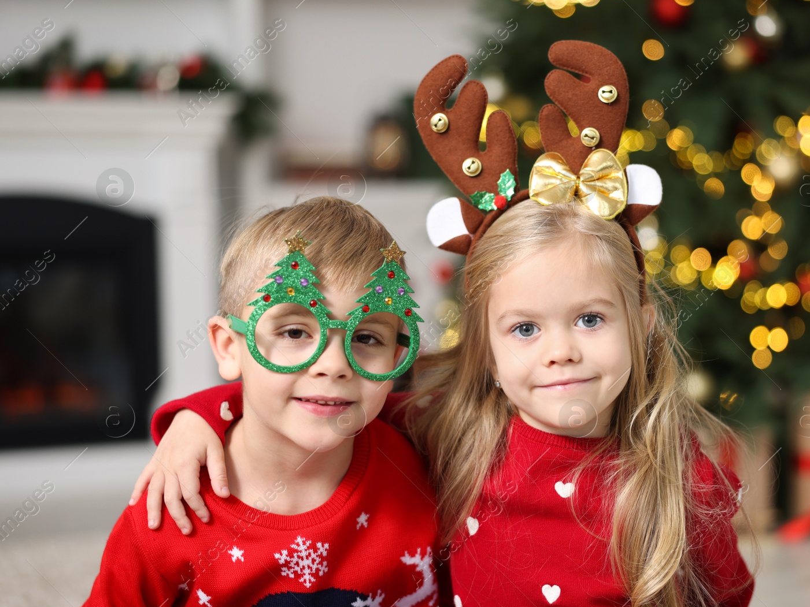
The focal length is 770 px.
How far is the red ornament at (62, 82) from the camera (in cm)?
258.4
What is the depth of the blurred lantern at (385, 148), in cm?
299.4
